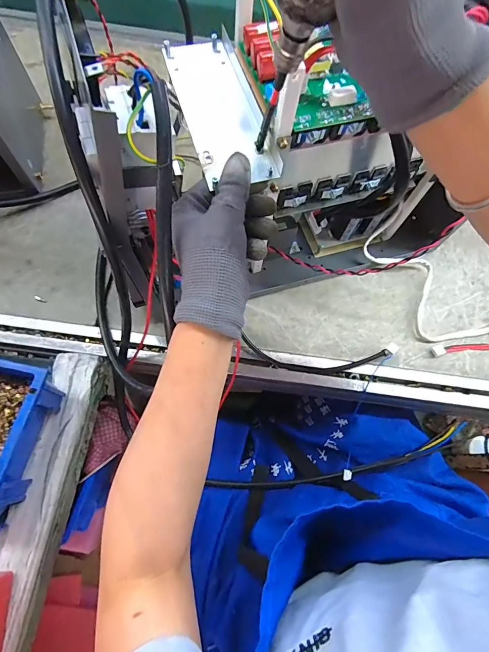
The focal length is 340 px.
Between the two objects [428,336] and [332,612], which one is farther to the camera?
[428,336]

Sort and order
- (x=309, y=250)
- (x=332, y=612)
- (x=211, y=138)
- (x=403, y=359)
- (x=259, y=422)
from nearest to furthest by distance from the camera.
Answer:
(x=332, y=612) < (x=211, y=138) < (x=403, y=359) < (x=309, y=250) < (x=259, y=422)

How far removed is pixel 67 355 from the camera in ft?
1.415

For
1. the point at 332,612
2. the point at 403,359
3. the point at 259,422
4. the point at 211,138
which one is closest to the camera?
the point at 332,612

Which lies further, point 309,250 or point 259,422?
point 259,422

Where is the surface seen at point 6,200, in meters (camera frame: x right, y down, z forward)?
(-0.350, -0.185, 0.508)

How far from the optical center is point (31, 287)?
491 millimetres

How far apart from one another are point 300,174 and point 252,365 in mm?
244

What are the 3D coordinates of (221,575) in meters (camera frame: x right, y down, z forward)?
(-0.030, 0.319, 0.441)

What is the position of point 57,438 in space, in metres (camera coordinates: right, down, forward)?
(-0.216, 0.130, 0.398)

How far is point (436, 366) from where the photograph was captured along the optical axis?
0.478 meters

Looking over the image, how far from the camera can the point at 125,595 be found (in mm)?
228

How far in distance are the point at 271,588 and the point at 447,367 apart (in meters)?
0.381

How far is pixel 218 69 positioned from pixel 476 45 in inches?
9.93

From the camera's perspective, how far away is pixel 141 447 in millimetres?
260

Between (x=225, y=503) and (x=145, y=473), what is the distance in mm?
293

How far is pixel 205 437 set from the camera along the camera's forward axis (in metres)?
0.279

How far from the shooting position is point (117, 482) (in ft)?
0.857

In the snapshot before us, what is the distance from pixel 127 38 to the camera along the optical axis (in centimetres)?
70.3

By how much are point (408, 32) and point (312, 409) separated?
1.583 ft

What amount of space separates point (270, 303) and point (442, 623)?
38.2 cm

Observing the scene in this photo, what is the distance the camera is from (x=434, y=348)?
0.480 m

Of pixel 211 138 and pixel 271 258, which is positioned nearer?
pixel 211 138
